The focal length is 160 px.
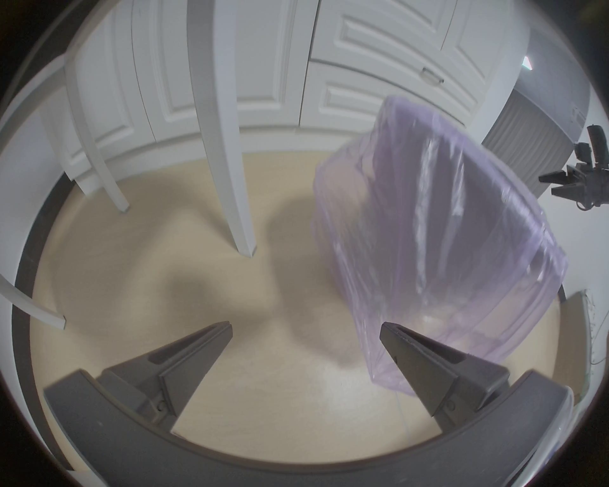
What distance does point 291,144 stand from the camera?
0.453m

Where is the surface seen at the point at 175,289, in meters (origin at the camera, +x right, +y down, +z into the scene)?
(-0.205, 0.071, 0.215)

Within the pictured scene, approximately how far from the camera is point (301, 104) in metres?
0.354

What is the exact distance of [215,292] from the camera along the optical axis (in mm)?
226

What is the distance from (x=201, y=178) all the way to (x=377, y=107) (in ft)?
1.806

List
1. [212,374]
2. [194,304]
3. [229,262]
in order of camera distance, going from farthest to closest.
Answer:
[229,262] → [194,304] → [212,374]

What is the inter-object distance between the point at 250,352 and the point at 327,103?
1.886 ft

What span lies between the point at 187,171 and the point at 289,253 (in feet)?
1.237

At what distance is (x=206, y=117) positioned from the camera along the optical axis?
9.2cm

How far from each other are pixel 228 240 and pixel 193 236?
0.073 meters

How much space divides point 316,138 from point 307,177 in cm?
16.9

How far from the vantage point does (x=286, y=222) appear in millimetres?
315

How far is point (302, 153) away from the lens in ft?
1.551

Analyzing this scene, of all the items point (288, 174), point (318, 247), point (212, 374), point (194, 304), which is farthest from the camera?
point (288, 174)

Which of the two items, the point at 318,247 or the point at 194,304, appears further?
the point at 318,247

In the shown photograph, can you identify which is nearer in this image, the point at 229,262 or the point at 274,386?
the point at 274,386

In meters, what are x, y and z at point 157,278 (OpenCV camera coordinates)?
(-0.247, 0.057, 0.217)

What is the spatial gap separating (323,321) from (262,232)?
184mm

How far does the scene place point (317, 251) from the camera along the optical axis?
0.288 m

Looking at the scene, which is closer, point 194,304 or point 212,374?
point 212,374

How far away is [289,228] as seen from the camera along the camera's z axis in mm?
309

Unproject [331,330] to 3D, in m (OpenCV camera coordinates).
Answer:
(0.040, 0.126, 0.222)

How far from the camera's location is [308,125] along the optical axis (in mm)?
408
